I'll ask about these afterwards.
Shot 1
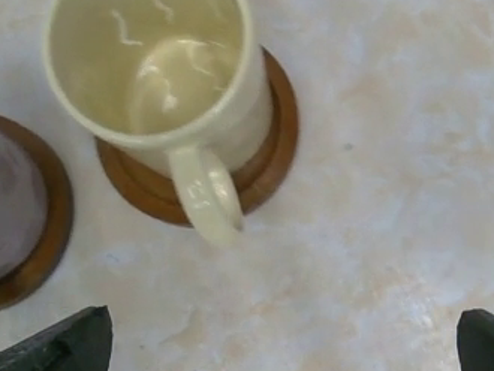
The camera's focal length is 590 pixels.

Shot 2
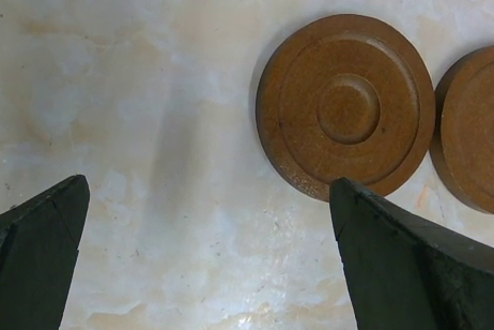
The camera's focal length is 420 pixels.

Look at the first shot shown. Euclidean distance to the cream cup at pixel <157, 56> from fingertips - 0.20 meters
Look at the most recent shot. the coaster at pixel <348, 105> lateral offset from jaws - 0.08 meters to the right
